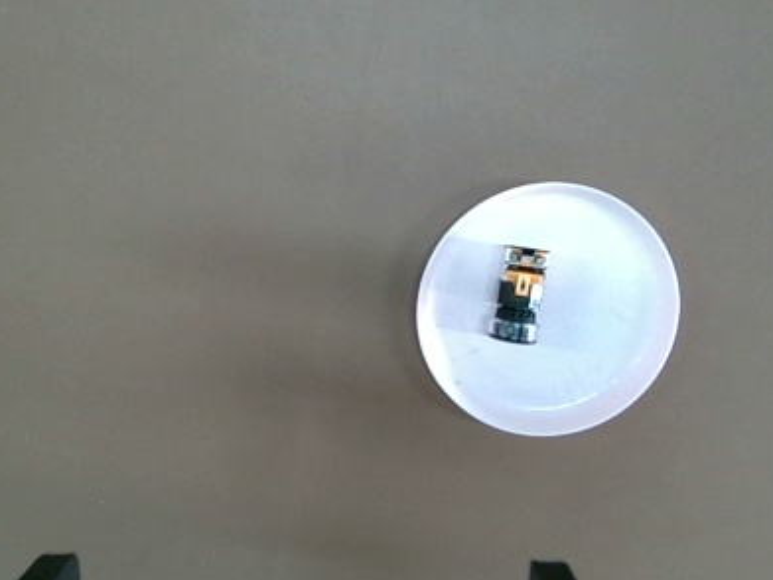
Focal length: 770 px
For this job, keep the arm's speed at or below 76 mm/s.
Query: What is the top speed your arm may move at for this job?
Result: 76 mm/s
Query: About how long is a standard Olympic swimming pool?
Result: An Olympic swimming pool is 50 metres long.
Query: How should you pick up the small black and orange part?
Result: Grip it gently by the sides of its body so that nothing on it gets bent or cracked.
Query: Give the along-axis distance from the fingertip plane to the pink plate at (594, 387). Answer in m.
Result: 0.397 m
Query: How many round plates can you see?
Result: There is one round plate.
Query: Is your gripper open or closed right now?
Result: It is open
